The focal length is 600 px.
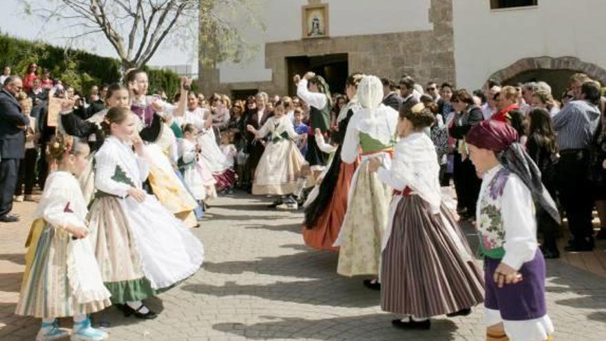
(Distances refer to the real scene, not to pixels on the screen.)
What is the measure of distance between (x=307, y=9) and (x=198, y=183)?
9.97 m

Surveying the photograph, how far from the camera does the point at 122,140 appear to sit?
458 centimetres

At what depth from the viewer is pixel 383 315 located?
462cm

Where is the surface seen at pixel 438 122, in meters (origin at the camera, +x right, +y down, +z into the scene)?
(2.08, -0.73, 9.29)

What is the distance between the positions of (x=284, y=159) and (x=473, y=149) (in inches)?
273

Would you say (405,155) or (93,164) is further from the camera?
(93,164)

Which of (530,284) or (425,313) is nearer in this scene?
(530,284)

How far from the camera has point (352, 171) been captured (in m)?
5.82

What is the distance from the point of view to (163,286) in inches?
175

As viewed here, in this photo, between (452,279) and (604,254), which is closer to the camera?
(452,279)

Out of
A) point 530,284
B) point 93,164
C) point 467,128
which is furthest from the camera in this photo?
point 467,128

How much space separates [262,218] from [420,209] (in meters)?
5.22

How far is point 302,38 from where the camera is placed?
17562 millimetres

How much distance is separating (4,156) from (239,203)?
12.9 ft

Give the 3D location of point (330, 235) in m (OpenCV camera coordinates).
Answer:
(0.26, 0.63, 5.85)

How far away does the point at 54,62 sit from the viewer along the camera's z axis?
62.3 feet

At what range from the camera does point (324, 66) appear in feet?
69.3

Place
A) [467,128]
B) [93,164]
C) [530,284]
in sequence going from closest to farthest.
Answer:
[530,284] < [93,164] < [467,128]

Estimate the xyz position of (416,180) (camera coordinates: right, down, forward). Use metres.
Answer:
(0.78, 0.07, 4.17)

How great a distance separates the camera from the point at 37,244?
4.07 meters

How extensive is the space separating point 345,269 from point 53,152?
8.22ft

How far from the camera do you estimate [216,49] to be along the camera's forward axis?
59.8ft

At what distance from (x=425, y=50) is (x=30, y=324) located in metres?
14.0
